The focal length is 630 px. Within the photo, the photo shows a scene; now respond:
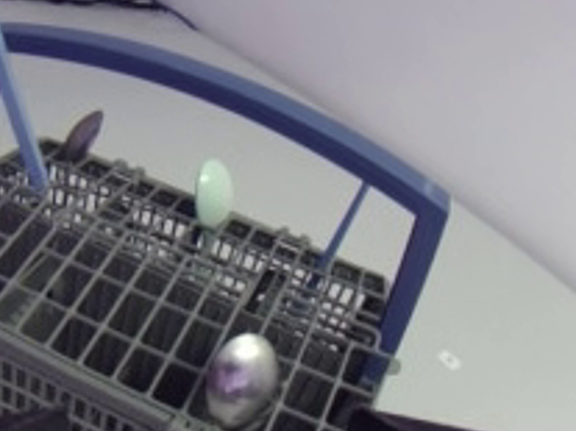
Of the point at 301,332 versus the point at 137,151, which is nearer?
the point at 301,332

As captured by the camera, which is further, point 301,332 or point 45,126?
point 45,126

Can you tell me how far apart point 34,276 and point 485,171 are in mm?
606

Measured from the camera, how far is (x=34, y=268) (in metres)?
0.249

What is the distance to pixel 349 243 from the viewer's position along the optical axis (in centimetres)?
59.6

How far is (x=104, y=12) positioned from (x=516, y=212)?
0.708 m

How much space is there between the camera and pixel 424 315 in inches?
21.16

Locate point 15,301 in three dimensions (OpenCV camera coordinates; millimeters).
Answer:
(-109, 34, 235)

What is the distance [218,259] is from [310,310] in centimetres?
5.2

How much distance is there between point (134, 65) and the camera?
0.232 metres

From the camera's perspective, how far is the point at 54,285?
0.244 meters

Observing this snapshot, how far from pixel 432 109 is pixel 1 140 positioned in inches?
19.88

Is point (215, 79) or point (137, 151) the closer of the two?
point (215, 79)

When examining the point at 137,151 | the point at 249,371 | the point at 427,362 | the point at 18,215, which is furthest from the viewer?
the point at 137,151

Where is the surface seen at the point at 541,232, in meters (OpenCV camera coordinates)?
(0.299, 0.016, 0.706)

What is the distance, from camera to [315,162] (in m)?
0.719

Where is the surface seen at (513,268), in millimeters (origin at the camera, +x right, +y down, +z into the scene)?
(249, 55, 665)

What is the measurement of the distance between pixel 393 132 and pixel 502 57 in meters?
0.183

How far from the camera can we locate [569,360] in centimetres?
55.3

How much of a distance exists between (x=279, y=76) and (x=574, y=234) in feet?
1.572

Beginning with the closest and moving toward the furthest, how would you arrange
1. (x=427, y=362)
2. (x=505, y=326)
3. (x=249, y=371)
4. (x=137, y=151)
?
1. (x=249, y=371)
2. (x=427, y=362)
3. (x=505, y=326)
4. (x=137, y=151)

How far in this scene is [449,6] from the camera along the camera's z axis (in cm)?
72.6

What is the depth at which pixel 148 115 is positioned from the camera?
2.266ft
